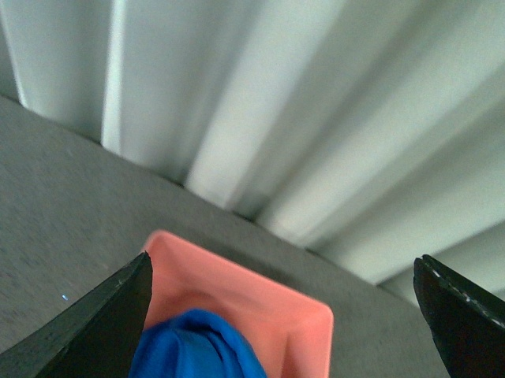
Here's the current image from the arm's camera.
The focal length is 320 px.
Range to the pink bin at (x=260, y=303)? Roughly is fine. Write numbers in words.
Forty-four centimetres.
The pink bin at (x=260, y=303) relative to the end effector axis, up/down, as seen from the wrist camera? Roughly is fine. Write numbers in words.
Twenty-eight centimetres down.
